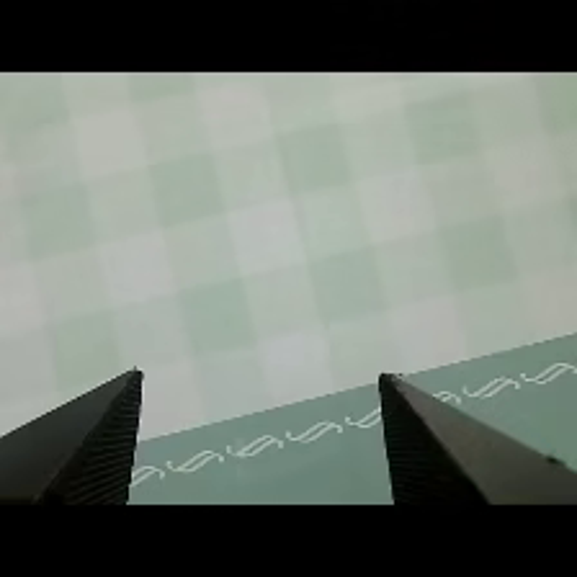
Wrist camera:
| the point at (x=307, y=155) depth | 37 cm |
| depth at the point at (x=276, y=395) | 36 cm |
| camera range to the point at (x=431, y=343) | 36 cm |
